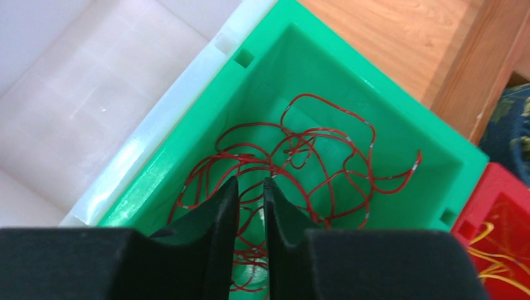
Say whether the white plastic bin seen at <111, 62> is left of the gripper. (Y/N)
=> Y.
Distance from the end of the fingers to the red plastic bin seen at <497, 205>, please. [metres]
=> 0.124
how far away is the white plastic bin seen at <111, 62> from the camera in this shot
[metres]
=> 0.175
